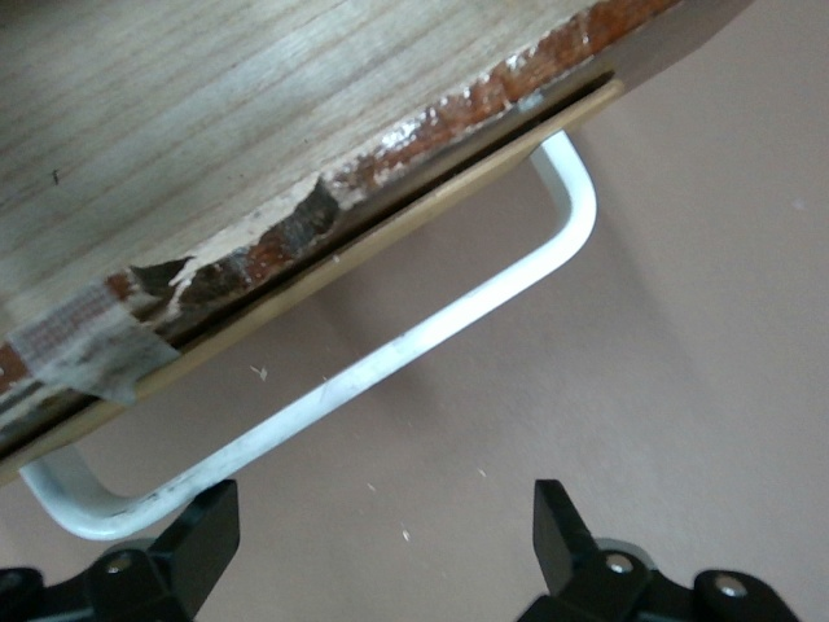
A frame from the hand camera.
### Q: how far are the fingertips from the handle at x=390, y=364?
0.053 metres

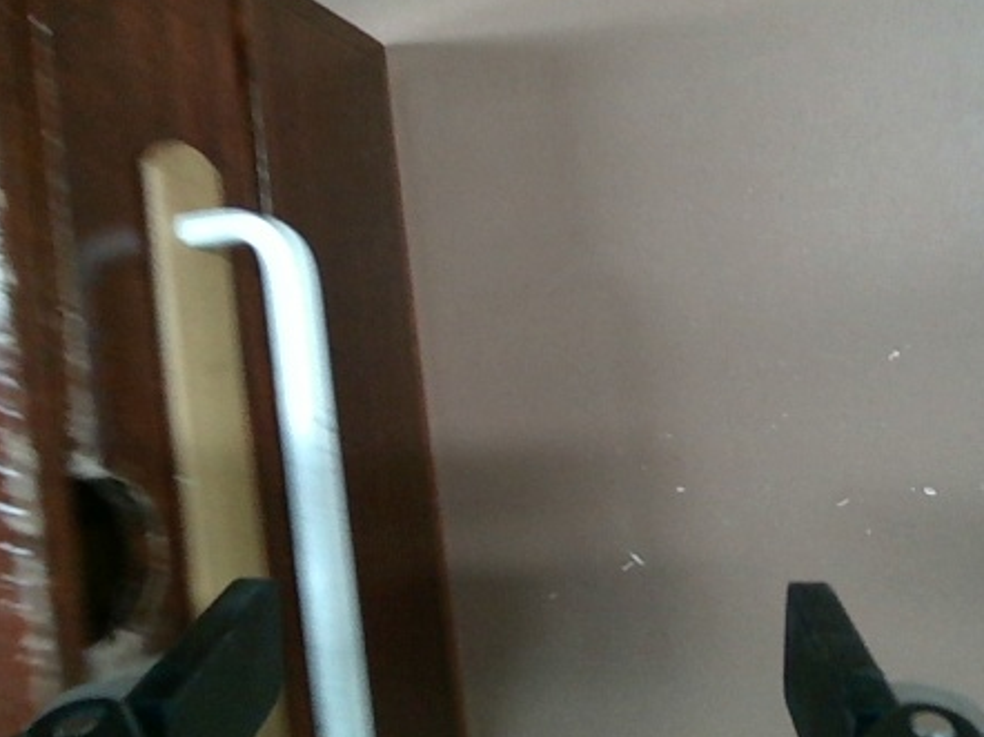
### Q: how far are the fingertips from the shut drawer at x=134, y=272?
0.130 metres

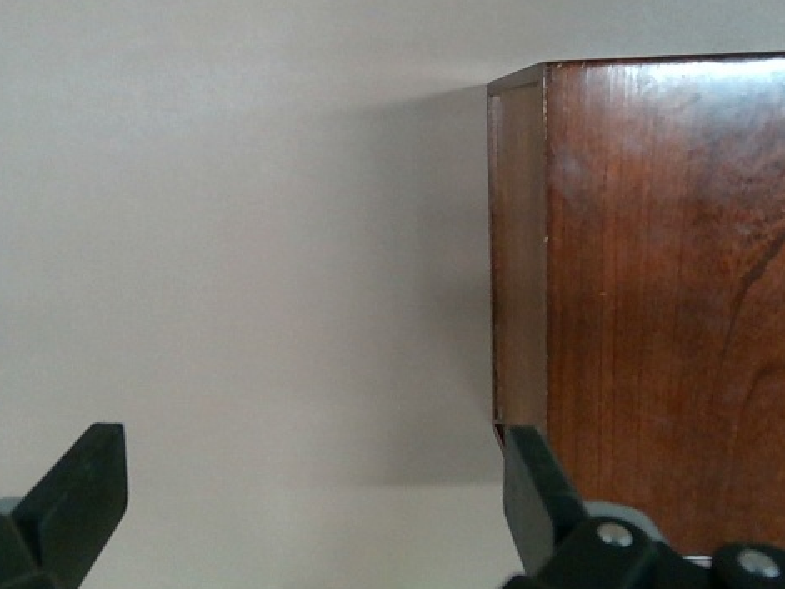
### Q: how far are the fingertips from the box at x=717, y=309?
0.359 metres

